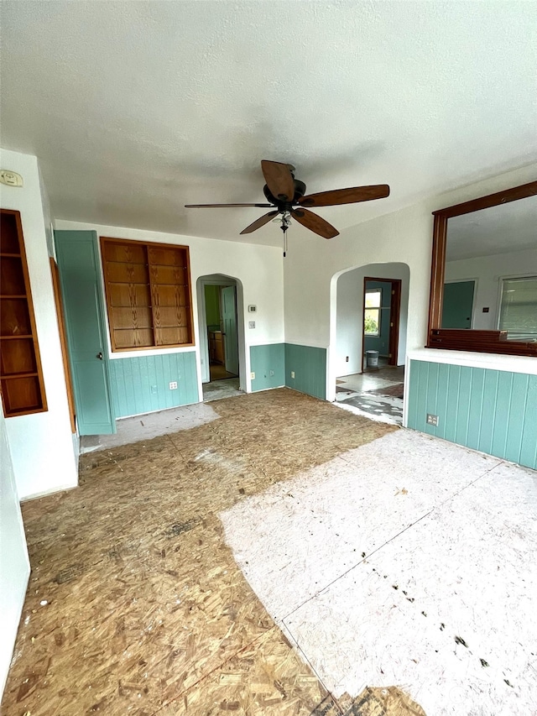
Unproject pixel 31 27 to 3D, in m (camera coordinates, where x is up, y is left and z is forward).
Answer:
(1.45, 1.04, 1.24)

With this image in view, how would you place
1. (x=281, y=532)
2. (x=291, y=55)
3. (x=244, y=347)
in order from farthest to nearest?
(x=244, y=347) → (x=281, y=532) → (x=291, y=55)

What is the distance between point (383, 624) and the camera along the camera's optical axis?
1345 millimetres

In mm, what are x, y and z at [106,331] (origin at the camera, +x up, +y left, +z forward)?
(358, 2153, 3785)

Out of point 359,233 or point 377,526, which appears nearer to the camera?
point 377,526

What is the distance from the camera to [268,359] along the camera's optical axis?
550cm

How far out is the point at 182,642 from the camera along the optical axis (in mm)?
1284

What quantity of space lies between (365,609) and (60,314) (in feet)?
11.1

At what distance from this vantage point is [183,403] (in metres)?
4.71

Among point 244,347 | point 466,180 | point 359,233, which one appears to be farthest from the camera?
point 244,347

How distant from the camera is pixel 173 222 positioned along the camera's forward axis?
149 inches

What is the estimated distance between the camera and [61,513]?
218cm

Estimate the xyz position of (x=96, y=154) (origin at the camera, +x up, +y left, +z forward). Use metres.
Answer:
(1.58, 1.34, 2.21)

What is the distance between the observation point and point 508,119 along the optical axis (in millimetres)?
1885

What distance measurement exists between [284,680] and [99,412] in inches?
132

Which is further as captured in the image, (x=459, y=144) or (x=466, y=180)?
(x=466, y=180)

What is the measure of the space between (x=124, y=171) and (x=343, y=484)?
3.30m

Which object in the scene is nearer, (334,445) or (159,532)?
(159,532)

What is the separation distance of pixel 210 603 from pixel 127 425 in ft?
9.71

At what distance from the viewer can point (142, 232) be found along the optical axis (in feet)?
13.7

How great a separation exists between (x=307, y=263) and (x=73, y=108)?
3.68 metres

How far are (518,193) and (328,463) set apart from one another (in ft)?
9.84

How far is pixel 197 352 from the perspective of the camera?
15.6 ft
